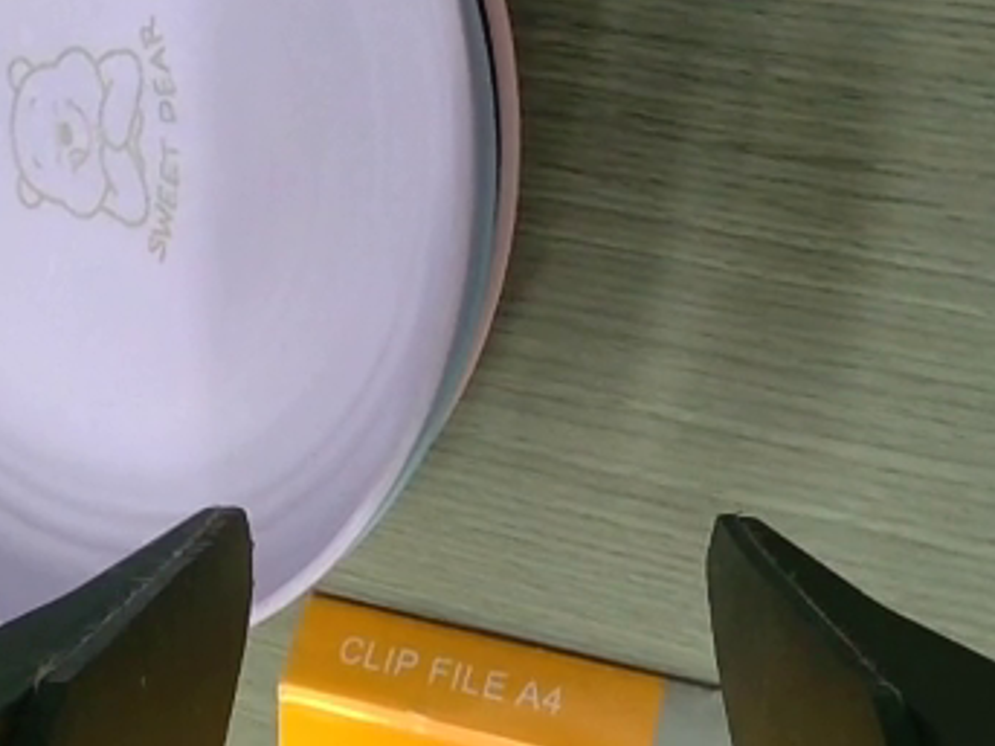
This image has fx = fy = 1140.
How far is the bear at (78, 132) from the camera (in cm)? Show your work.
Real size ≈ 3.3 cm
Opposite edges: (73, 47), (84, 215)
Size in pixels = √((84 − 73)² + (215 − 47)²) = 168 px
Distance = focal length × real size / size in pixels = 1140 × 3.3 / 168 = 22.4 cm
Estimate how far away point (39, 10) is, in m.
0.227
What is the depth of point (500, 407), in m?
0.238
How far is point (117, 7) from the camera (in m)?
0.218
